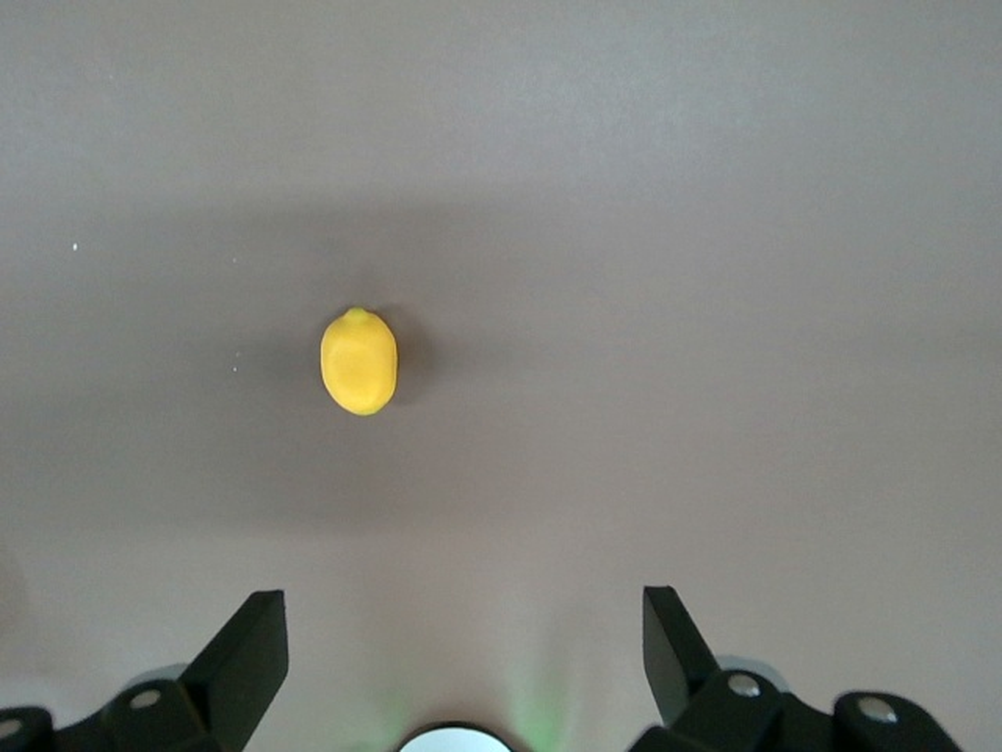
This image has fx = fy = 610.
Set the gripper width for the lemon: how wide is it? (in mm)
Close to 60 mm.

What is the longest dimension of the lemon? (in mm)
I make the lemon about 88 mm.

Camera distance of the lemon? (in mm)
I'd estimate 480 mm.

